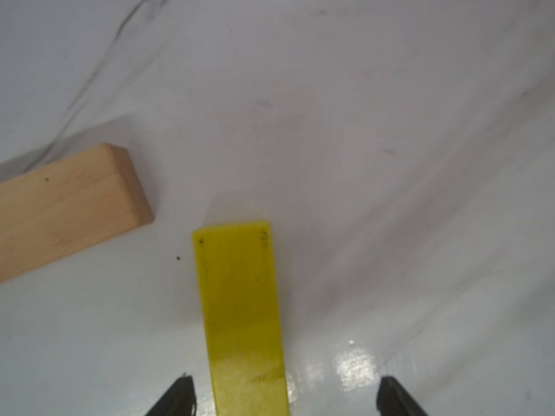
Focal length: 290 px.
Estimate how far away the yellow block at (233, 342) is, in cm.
10.6
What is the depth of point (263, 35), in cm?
10.8
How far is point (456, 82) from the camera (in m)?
0.115
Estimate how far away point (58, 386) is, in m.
0.116
